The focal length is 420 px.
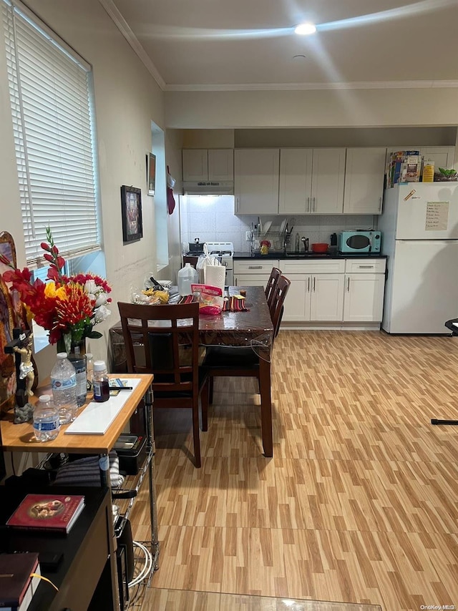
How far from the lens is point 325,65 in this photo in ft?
11.9

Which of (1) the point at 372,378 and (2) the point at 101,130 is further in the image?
(1) the point at 372,378

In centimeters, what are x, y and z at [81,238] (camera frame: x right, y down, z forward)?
(-78, -35, 220)

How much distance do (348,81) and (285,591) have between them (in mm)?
4216

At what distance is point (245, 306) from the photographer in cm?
282

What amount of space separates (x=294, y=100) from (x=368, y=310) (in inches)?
98.5

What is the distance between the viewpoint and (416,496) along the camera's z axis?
212 cm

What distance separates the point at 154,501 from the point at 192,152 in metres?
4.28

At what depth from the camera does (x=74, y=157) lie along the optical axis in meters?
2.12

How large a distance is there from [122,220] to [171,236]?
1.73m

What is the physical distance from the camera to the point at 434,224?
453cm

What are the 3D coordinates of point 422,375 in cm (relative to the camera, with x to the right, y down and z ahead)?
(172, 62, 372)

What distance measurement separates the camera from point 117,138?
2.72 metres

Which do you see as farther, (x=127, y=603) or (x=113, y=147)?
(x=113, y=147)

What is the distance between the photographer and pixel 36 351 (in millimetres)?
1698

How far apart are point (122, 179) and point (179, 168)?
7.60ft

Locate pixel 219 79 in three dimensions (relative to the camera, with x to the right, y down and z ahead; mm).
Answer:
(-92, -2160, 4000)

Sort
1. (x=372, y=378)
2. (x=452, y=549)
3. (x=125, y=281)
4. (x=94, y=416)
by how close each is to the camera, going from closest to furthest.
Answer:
1. (x=94, y=416)
2. (x=452, y=549)
3. (x=125, y=281)
4. (x=372, y=378)

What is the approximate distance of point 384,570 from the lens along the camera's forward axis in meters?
1.68

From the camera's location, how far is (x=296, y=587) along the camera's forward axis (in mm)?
1609

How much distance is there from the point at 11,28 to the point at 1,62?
0.61ft

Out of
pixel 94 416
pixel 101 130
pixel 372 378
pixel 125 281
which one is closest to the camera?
pixel 94 416
